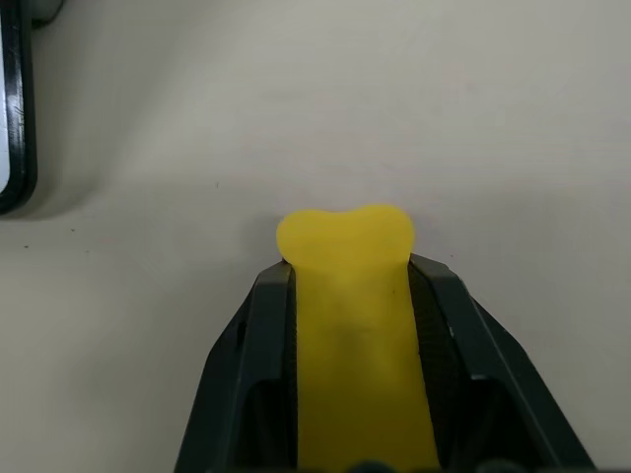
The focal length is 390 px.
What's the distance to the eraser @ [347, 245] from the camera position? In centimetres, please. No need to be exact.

10 centimetres.

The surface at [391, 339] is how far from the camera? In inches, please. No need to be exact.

3 inches.

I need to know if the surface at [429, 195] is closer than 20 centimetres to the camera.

Yes.

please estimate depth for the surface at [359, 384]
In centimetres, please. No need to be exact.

8 centimetres.

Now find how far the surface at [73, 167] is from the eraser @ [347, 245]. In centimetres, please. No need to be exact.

8 centimetres.

